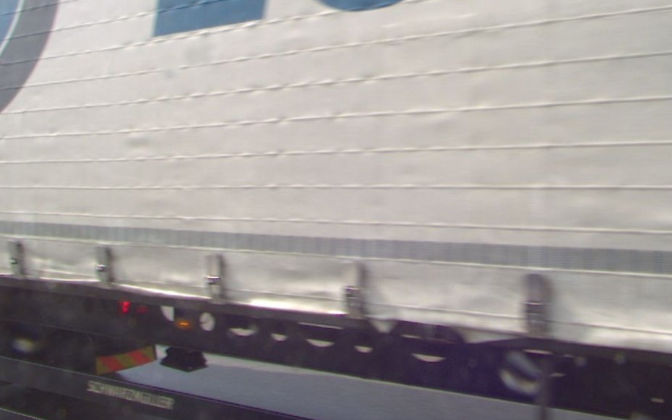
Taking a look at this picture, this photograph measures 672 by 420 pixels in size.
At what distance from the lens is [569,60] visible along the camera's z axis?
1715 mm

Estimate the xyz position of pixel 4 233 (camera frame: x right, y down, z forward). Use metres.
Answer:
(-1.36, 0.09, 3.01)

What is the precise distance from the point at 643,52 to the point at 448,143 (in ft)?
1.75

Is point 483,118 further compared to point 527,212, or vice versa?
point 483,118

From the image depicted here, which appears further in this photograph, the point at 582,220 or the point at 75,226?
the point at 75,226

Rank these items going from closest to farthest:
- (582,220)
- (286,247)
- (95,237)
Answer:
(582,220), (286,247), (95,237)

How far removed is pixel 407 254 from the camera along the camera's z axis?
6.29 feet

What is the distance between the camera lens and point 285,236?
6.98ft

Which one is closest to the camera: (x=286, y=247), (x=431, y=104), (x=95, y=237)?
(x=431, y=104)

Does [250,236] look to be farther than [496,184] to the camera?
Yes

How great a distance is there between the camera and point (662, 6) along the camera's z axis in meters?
1.56

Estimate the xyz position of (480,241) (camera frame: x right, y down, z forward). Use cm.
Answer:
(36, 8, 175)

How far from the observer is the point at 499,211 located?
1769 mm

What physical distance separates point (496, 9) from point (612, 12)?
1.07 feet

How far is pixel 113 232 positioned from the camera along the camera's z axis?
2.55 metres

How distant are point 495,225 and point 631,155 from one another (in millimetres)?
365

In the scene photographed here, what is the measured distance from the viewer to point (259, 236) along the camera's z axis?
7.09 feet

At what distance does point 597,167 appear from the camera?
1.60 m

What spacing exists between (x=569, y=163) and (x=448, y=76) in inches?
16.8

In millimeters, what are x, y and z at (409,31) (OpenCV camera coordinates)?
(209, -484, 1982)

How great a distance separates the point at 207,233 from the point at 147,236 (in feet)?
0.83

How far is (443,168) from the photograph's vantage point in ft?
6.33

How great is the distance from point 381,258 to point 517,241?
40 cm
